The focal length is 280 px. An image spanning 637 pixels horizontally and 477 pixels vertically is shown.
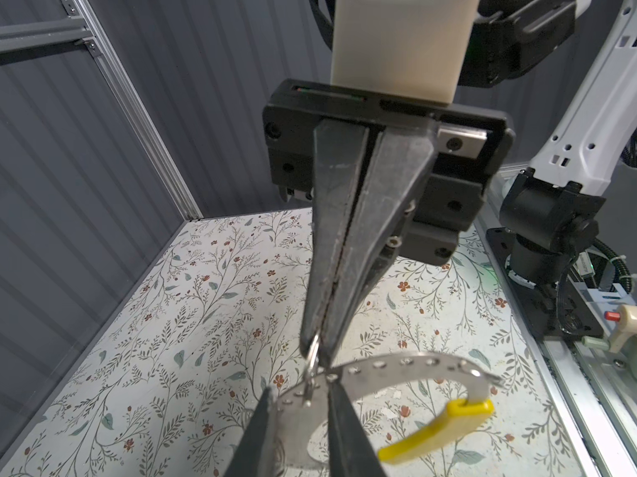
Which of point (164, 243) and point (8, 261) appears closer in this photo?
point (8, 261)

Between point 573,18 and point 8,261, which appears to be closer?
point 573,18

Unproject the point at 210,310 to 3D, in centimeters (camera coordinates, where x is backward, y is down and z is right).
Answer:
(-51.1, 12.7, -20.4)

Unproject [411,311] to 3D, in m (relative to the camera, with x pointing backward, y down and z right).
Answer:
(-0.428, 0.102, 0.137)

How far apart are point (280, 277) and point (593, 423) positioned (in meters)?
0.438

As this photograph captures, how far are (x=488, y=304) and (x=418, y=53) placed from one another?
0.397 m

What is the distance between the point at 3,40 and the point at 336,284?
68.9 cm

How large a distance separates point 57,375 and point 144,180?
437 mm

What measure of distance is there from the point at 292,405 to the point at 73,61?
777 millimetres

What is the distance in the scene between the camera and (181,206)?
82.0cm

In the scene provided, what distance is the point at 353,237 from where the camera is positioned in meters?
0.093

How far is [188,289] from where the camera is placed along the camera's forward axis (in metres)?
0.569

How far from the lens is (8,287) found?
1.382 ft

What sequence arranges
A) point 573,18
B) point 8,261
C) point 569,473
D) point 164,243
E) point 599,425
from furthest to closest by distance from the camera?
point 164,243, point 8,261, point 599,425, point 569,473, point 573,18

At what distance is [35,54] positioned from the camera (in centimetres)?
48.1

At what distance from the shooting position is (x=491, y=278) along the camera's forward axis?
443 mm

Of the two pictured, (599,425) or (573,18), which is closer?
(573,18)

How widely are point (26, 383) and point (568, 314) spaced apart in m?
0.811

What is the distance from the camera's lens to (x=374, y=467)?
0.203 feet

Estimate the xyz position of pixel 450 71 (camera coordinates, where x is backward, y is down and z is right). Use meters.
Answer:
(-0.107, -0.058, 0.048)

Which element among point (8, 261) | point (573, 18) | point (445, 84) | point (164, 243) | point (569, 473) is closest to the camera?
point (445, 84)

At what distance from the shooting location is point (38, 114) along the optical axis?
0.478 metres

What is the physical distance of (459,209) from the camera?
0.132 m
